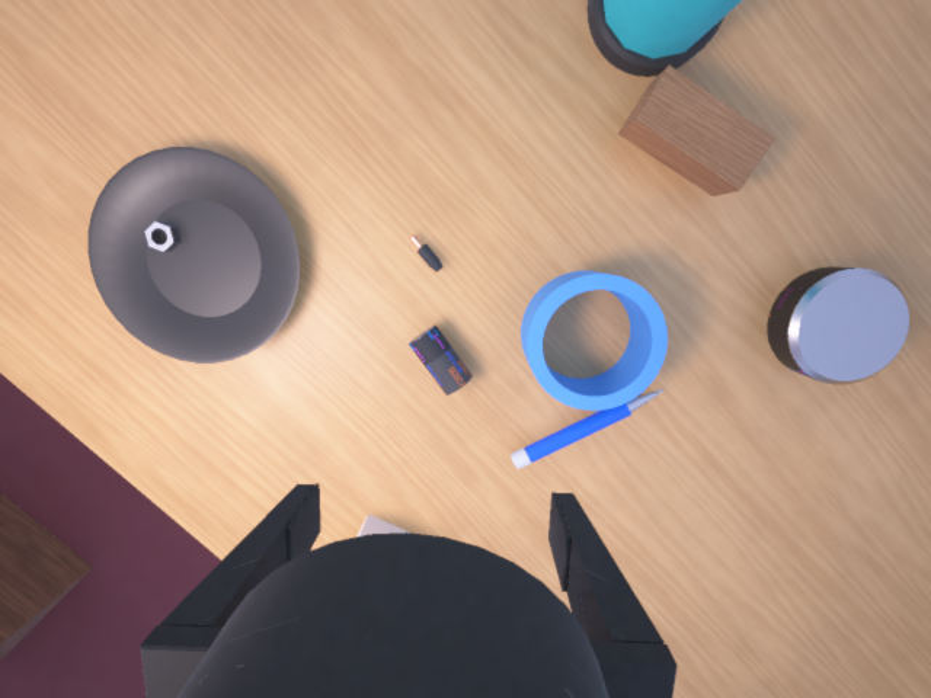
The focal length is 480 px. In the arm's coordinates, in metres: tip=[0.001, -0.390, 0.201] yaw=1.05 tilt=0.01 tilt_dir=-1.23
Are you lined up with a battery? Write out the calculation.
Battery: pixel (441, 359)
Spot straight below the gripper: (457, 365)
Offset right in the image ≈ -0.012 m
Offset up in the image ≈ 0.005 m
Image right, in the arm's axes = (cos(yaw), sin(yaw)) = (cos(1.05), sin(1.05)) = (0.498, 0.867)
Image up, in the arm's axes = (-sin(yaw), cos(yaw)) = (-0.867, 0.498)
Move = offset right × image right + offset up × image up = -0.012 × (0.498, 0.867) + 0.005 × (-0.867, 0.498) = (-0.010, -0.008) m
New position = tip + move = (0.001, -0.390) + (-0.010, -0.008) = (-0.009, -0.398) m
Length of the move = √((-0.010)² + (-0.008)²) = 0.013 m
Lined up (within 0.02 m)? 0.013 < 0.02, so yes
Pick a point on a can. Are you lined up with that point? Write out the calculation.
Can: pixel (838, 325)
Spot straight below the gripper: (457, 365)
Offset right in the image ≈ 0.270 m
Offset up in the image ≈ 0.043 m
Image right, in the arm's axes = (cos(yaw), sin(yaw)) = (cos(1.05), sin(1.05)) = (0.498, 0.867)
Image up, in the arm's axes = (-sin(yaw), cos(yaw)) = (-0.867, 0.498)
Move = offset right × image right + offset up × image up = 0.270 × (0.498, 0.867) + 0.043 × (-0.867, 0.498) = (0.097, 0.256) m
New position = tip + move = (0.001, -0.390) + (0.097, 0.256) = (0.098, -0.134) m
Length of the move = √(0.097² + 0.256²) = 0.274 m
Lined up (within 0.02 m)? 0.274 ≥ 0.02, so no
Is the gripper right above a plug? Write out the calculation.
Plug: pixel (426, 253)
Spot straight below the gripper: (457, 365)
Offset right in the image ≈ -0.026 m
Offset up in the image ≈ 0.082 m
Image right, in the arm's axes = (cos(yaw), sin(yaw)) = (cos(1.05), sin(1.05)) = (0.498, 0.867)
Image up, in the arm's axes = (-sin(yaw), cos(yaw)) = (-0.867, 0.498)
Move = offset right × image right + offset up × image up = -0.026 × (0.498, 0.867) + 0.082 × (-0.867, 0.498) = (-0.084, 0.018) m
New position = tip + move = (0.001, -0.390) + (-0.084, 0.018) = (-0.083, -0.372) m
Length of the move = √((-0.084)² + 0.018²) = 0.086 m
Lined up (within 0.02 m)? 0.086 ≥ 0.02, so no
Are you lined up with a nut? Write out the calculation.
Nut: pixel (156, 240)
Spot straight below the gripper: (457, 365)
Offset right in the image ≈ -0.231 m
Offset up in the image ≈ 0.085 m
Image right, in the arm's axes = (cos(yaw), sin(yaw)) = (cos(1.05), sin(1.05)) = (0.498, 0.867)
Image up, in the arm's axes = (-sin(yaw), cos(yaw)) = (-0.867, 0.498)
Move = offset right × image right + offset up × image up = -0.231 × (0.498, 0.867) + 0.085 × (-0.867, 0.498) = (-0.189, -0.158) m
New position = tip + move = (0.001, -0.390) + (-0.189, -0.158) = (-0.188, -0.548) m
Length of the move = √((-0.189)² + (-0.158)²) = 0.246 m
Lined up (within 0.02 m)? 0.246 ≥ 0.02, so no
